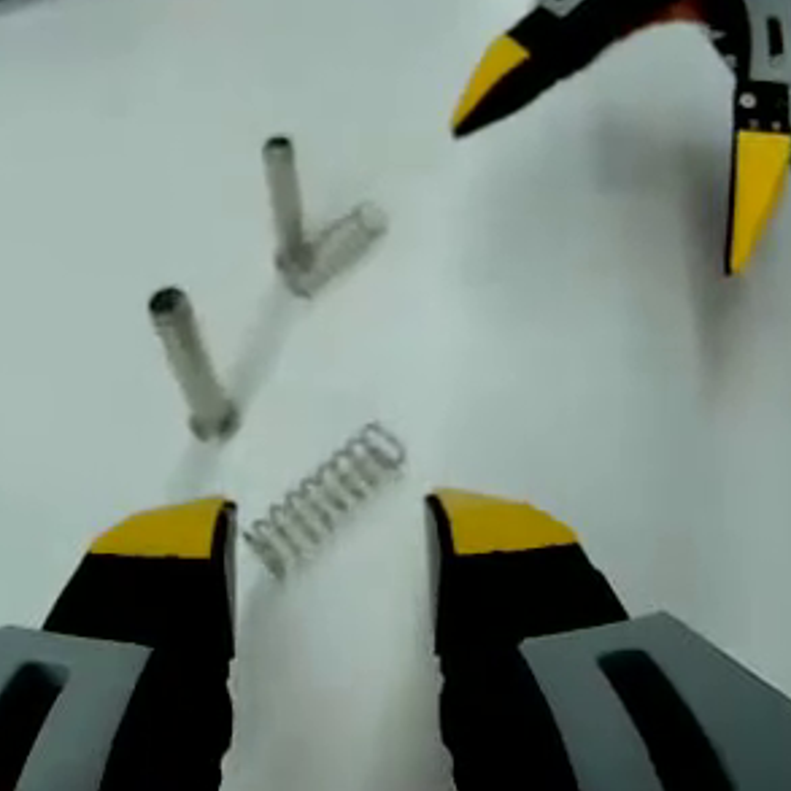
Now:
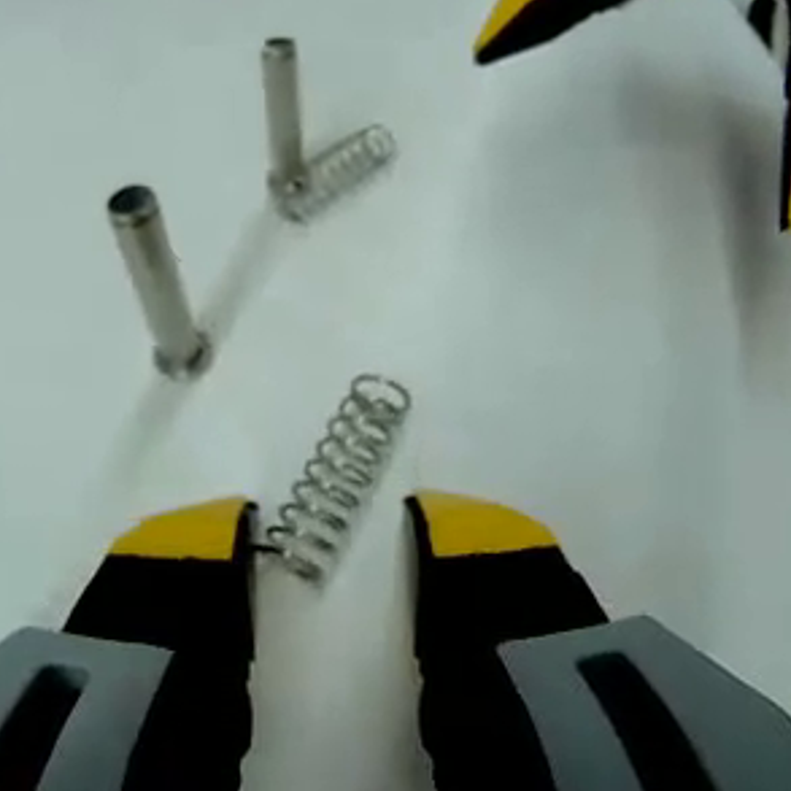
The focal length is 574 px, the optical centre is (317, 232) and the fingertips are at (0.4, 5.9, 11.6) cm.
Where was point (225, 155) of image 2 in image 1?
[228, 228]
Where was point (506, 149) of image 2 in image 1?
[488, 210]
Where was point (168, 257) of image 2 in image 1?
[201, 345]
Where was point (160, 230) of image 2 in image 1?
[193, 324]
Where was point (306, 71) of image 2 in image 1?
[302, 163]
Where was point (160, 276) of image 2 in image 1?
[195, 361]
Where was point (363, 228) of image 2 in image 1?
[362, 296]
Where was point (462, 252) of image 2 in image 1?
[453, 311]
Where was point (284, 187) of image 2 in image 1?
[290, 267]
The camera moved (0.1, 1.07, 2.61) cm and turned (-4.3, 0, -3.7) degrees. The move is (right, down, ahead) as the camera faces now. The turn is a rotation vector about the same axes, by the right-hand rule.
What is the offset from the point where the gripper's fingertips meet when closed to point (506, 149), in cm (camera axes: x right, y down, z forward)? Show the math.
In image 1: (488, 210)
Lens distortion: too large to triangulate
Estimated depth ≈ 23.0 cm
Right of the camera ≈ 7.9 cm
Down from the camera ≈ -3.4 cm
Offset = (right, down, depth) − fingertips = (7.9, -3.4, 23.0) − (0.4, 5.9, 11.6) = (7.5, -9.3, 11.4) cm
Between the fingers? no
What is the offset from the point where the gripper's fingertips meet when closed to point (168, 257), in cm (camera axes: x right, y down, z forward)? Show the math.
In image 1: (201, 345)
Lens distortion: too large to triangulate
Estimated depth ≈ 12.9 cm
Right of the camera = (x − centre x) × depth / focal length = (168 − 317) × 12.9 / 574 = -3.3 cm
Down from the camera = (y − centre y) × depth / focal length = (257 − 232) × 12.9 / 574 = 0.6 cm
Offset = (right, down, depth) − fingertips = (-3.3, 0.6, 12.9) − (0.4, 5.9, 11.6) = (-3.7, -5.3, 1.3) cm
Between the fingers? no
